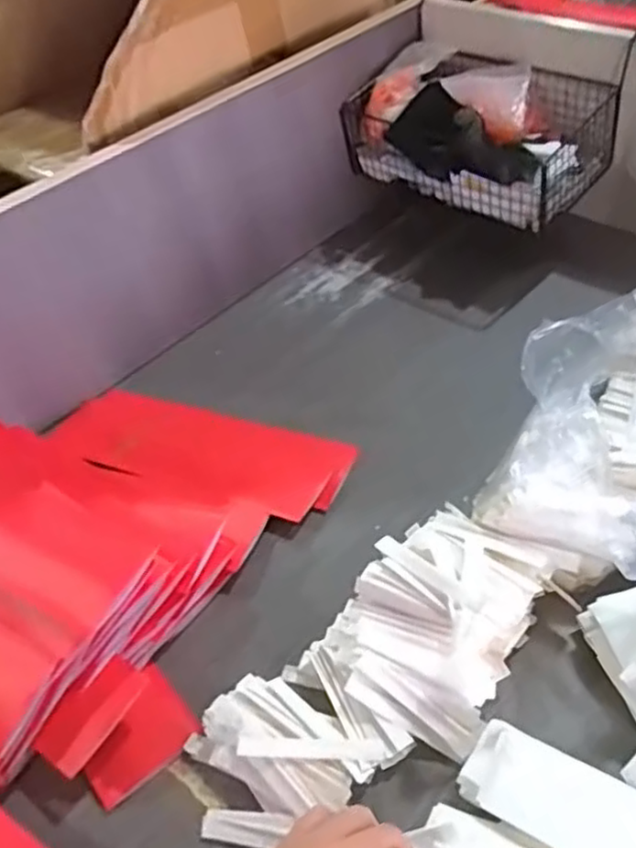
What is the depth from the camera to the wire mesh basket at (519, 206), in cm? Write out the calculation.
Edge pixels: (341, 108), (609, 166)
True span across the line of sight ≈ 30.7 cm
Span in pixels = √((609 − 341)² + (166 − 108)²) = 274 px
Focal length ≈ 700 px
Depth = focal length × true span / span in pixels = 700 × 30.7 / 274 = 78.4 cm
